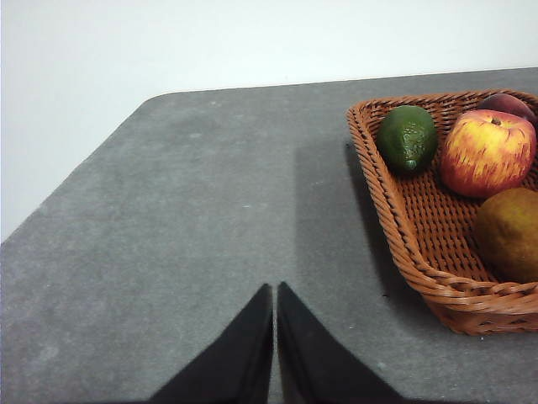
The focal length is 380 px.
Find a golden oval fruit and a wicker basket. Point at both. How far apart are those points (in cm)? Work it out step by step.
Golden oval fruit: at (509, 234), depth ≈ 24.2 cm
Wicker basket: at (395, 220), depth ≈ 24.8 cm
Gap in the image plane ≈ 7.0 cm
Depth gap = 24.8 − 24.2 = 0.6 cm
Straight-line distance = √(gap in the image plane² + depth gap²) = √(7.0² + 0.6²) = 7.0 cm
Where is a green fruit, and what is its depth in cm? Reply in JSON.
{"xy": [407, 137], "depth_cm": 34.8}
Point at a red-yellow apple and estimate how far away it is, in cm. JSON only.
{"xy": [487, 151], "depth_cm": 29.5}
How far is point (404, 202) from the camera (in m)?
0.339
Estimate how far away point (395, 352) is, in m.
0.230
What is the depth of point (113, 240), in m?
0.347
